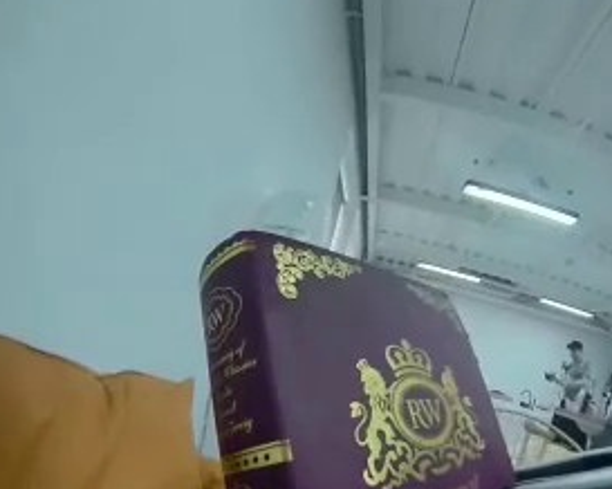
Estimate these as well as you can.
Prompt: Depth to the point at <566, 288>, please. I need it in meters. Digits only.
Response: 4.25

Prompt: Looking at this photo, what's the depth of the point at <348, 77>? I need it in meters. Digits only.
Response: 2.42

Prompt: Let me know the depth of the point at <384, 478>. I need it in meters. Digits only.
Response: 0.09

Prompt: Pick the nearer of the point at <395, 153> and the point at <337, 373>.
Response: point at <337, 373>

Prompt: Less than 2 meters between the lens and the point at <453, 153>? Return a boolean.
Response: False

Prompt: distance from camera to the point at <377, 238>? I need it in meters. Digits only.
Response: 5.02

